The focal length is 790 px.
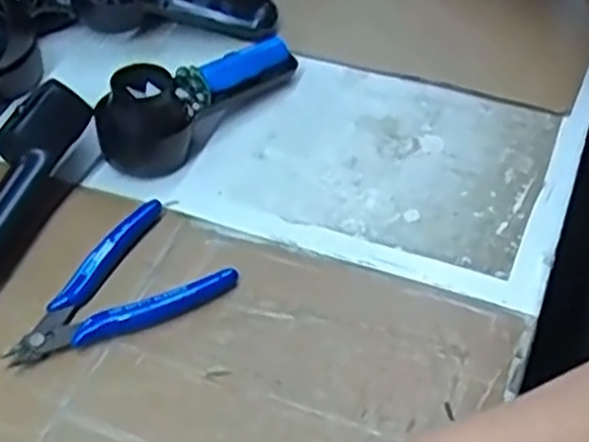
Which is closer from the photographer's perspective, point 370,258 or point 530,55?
point 370,258

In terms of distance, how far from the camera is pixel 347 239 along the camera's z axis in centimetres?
45.7

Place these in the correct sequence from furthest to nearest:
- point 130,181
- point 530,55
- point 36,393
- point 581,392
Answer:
point 530,55 > point 130,181 > point 36,393 > point 581,392

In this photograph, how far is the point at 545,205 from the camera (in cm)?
46.8

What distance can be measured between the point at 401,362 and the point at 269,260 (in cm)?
9.5

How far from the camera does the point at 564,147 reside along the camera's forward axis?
19.74 inches

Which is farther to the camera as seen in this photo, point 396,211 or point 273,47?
point 273,47

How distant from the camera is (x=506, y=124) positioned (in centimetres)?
51.7

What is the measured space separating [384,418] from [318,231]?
125 mm

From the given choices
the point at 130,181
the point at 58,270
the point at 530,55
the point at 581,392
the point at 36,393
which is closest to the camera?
the point at 581,392

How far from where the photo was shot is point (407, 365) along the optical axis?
398 mm

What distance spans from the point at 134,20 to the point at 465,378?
0.348m

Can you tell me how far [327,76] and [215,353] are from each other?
239 mm

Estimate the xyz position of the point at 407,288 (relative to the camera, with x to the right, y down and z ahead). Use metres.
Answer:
(0.061, 0.037, 0.432)

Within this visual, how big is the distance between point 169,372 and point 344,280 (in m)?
0.107

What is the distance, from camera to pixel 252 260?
44.4 centimetres

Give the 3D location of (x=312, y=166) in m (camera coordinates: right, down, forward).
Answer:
(0.011, -0.034, 0.501)

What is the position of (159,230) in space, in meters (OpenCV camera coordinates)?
(-0.080, 0.006, 0.468)

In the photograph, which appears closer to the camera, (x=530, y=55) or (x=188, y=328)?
(x=188, y=328)

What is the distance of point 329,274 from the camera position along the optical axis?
1.443ft

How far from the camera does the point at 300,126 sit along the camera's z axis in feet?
1.727

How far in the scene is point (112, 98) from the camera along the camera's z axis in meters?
0.479

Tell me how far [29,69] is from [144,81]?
0.113 meters
